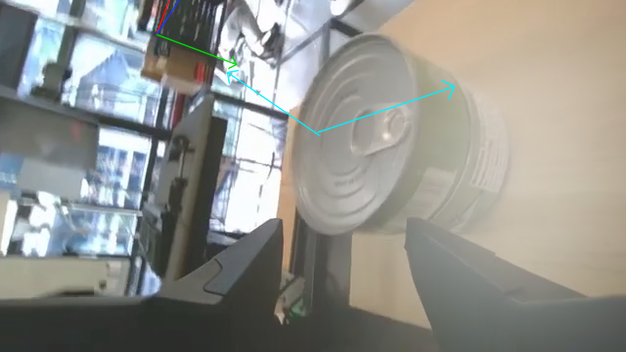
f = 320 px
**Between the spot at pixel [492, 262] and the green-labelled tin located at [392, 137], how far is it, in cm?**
6 centimetres

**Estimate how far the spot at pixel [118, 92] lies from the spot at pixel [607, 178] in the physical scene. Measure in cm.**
approx 353 centimetres

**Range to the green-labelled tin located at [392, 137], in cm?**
It's 12 centimetres away.

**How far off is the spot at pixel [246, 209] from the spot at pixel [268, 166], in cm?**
approx 46 centimetres

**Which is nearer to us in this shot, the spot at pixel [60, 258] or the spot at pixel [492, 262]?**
The spot at pixel [492, 262] sits closer.

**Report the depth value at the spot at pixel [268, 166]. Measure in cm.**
That's 299 centimetres.

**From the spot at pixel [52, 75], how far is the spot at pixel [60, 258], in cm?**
I'd say 209 centimetres.

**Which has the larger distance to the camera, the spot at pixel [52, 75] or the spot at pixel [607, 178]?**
My answer is the spot at pixel [52, 75].

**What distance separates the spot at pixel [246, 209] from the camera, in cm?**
Roughly 301 centimetres.

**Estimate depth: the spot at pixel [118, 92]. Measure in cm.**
Depth: 294 centimetres.

